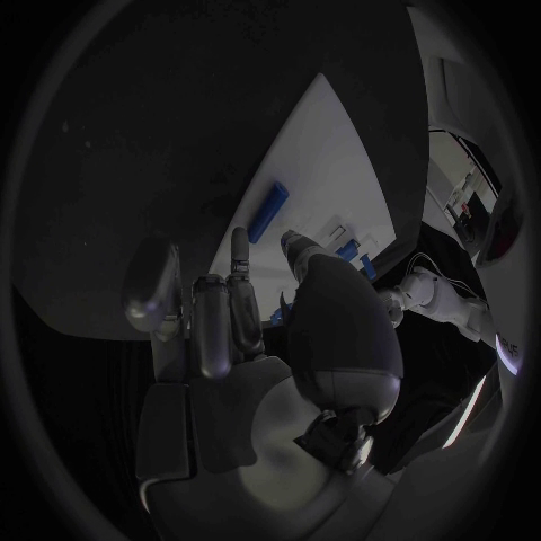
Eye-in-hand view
the board at (328, 159) camera depth: 10.4 cm.
depth reading for pixel (207, 177): 9.6 cm.
greater camera distance (pixel (382, 258), pixel (262, 156)): Pixel (382, 258).
farther of pixel (233, 124) and pixel (228, 242): Pixel (228, 242).
camera depth of pixel (227, 174): 9.8 cm.
pixel (169, 169) camera range: 8.2 cm.
